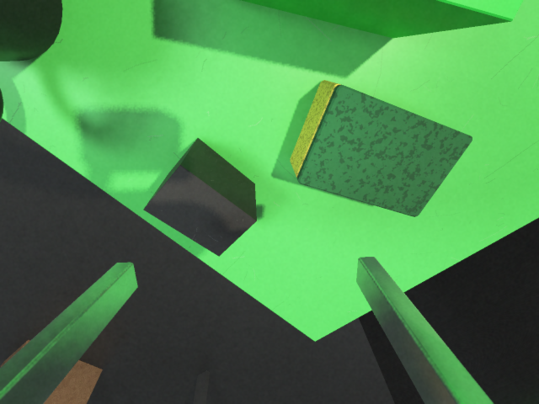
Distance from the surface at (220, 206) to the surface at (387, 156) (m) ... 0.101
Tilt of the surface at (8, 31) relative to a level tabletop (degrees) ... 90
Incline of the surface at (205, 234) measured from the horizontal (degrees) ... 0
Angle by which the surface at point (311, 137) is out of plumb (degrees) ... 1
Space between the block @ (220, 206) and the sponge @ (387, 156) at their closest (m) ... 0.031
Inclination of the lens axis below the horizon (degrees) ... 60
